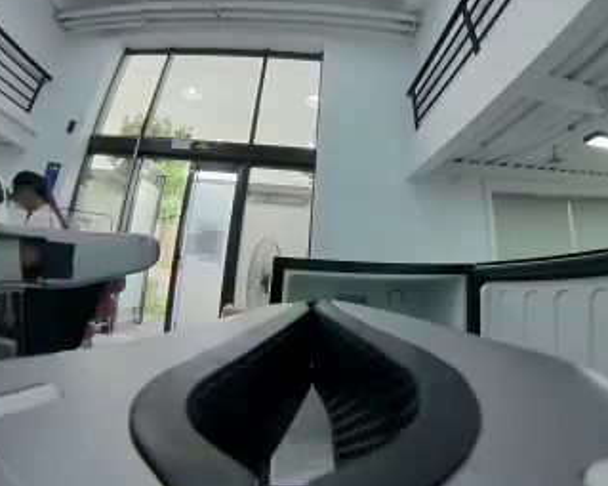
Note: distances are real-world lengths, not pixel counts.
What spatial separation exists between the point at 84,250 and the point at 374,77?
4.016m

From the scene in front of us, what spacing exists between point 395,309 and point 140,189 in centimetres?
389.8

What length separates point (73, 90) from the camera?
3.309 metres

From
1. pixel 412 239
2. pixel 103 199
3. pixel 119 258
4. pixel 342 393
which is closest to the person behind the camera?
pixel 342 393

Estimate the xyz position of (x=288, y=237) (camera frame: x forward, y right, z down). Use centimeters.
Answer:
(350.8, -18.3, -6.5)

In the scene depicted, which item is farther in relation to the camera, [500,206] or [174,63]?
[174,63]

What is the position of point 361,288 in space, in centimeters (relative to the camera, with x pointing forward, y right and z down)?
(74.5, 14.4, 11.9)

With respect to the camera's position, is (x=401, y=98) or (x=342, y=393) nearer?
(x=342, y=393)

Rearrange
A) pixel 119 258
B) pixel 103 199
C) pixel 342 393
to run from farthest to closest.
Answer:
pixel 103 199 > pixel 119 258 > pixel 342 393

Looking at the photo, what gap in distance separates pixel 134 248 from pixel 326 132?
345.3 cm

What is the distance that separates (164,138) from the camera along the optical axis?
3600 mm

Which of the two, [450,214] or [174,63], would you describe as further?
[174,63]

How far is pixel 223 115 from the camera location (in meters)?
3.631

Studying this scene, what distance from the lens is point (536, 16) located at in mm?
1038

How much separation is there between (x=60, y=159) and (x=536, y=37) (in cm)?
533.6

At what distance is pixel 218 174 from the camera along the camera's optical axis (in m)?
3.622

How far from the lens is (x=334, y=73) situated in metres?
3.387

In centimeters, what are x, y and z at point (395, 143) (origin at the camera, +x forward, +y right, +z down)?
(325.8, 112.7, -117.5)

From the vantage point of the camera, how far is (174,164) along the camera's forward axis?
365.9 centimetres

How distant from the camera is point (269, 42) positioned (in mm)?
3573

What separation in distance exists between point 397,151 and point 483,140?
101.7cm

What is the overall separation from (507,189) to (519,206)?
32.7cm

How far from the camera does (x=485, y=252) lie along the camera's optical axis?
312.7cm
